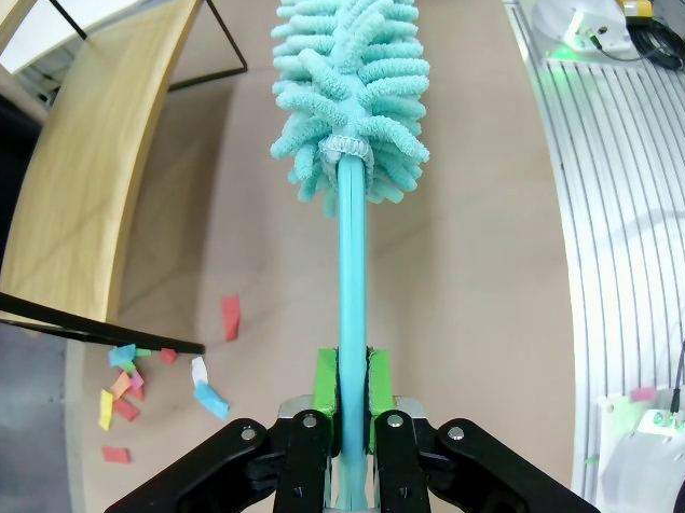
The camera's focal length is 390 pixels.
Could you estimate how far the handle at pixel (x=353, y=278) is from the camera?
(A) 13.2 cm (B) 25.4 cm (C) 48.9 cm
(A) 13.2 cm

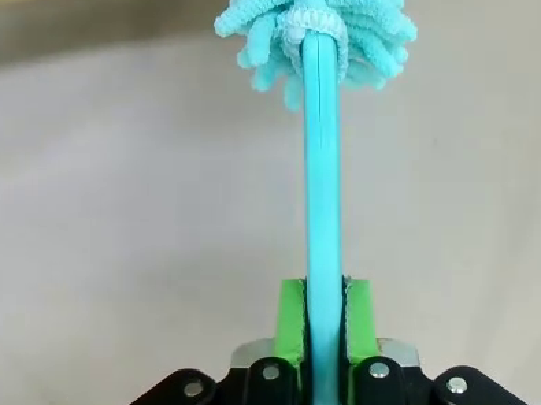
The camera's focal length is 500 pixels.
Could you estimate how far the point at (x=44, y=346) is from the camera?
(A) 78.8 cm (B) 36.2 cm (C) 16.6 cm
(B) 36.2 cm

